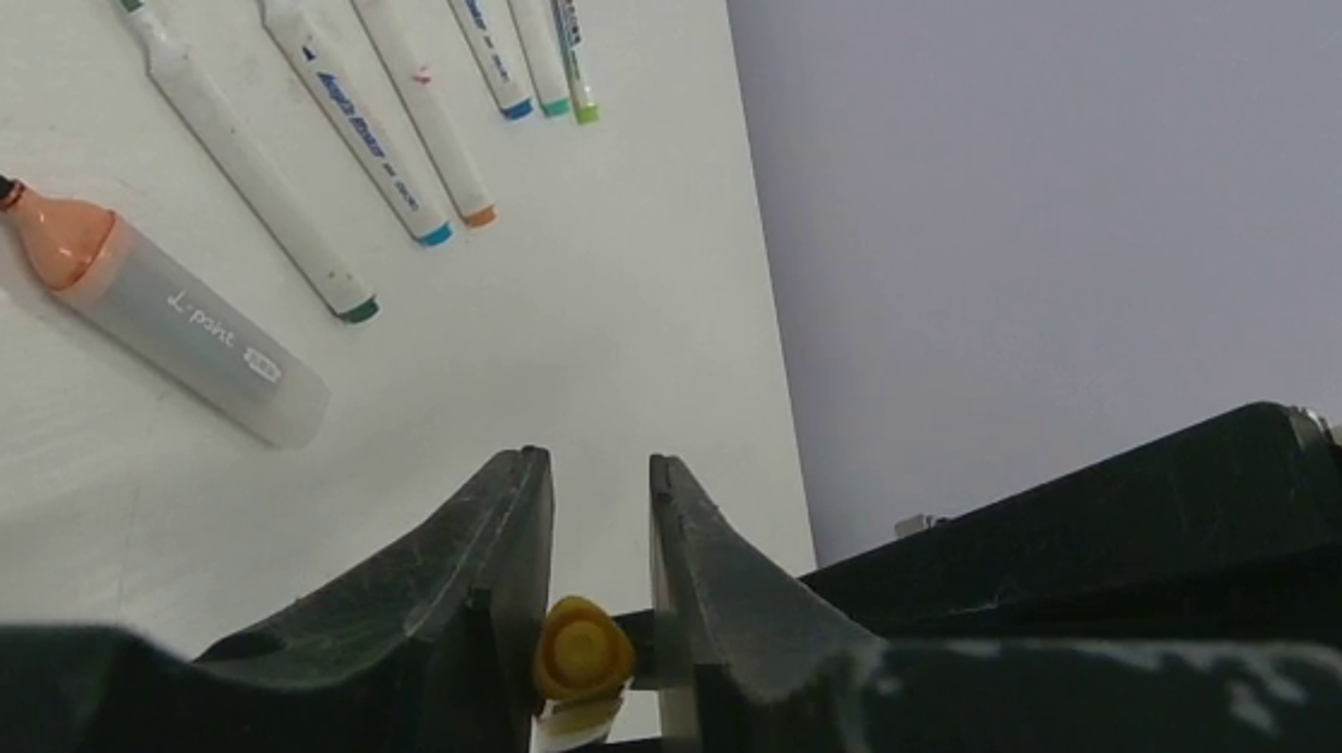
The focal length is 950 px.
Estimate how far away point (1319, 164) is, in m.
0.599
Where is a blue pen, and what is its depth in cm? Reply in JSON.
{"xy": [511, 95], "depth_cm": 38.3}
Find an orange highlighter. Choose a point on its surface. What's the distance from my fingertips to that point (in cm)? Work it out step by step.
Where the fingertips would meet: at (597, 470), depth ≈ 15.0 cm
Orange highlighter: at (90, 256), depth ≈ 20.4 cm
Forward = object depth − fingertip depth = 20.4 − 15.0 = 5.4 cm
Right of the fingertips ≈ -11.3 cm
Down from the fingertips ≈ -4.1 cm
Distance = √(forward² + right² + down²) = √(5.4² + (-11.3)² + (-4.1)²) = 13.2 cm
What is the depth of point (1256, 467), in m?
0.132
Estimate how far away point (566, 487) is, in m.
0.407
